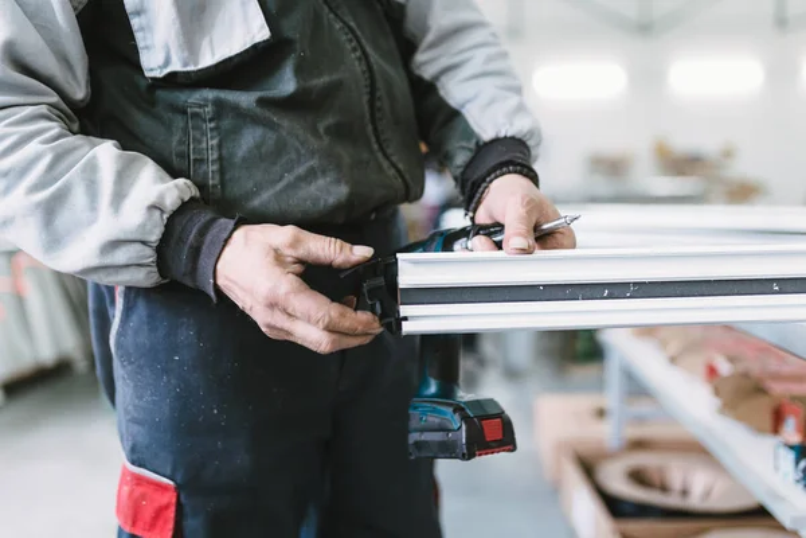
From this vantage point, how far off is the drill battery pack at (458, 428), in cm?
108.5 cm
Find the distance between the drill battery pack at (458, 428) and the hand tool at (439, 363). I need it in cm.
11.7 cm
How far apart are the black sleeve cuff at (194, 245) and pixel (284, 113) in real space, point to point, in cm?
20.1 cm
Which lies at a shorter distance from the camera: the black sleeve cuff at (194, 245) or the hand tool at (439, 363)?
the black sleeve cuff
Estimate the distance between the camera and pixel (441, 389). I need it in cm.
116.8 cm
Depth estimate for pixel (284, 113), please. I need it in cm.
115.3 cm
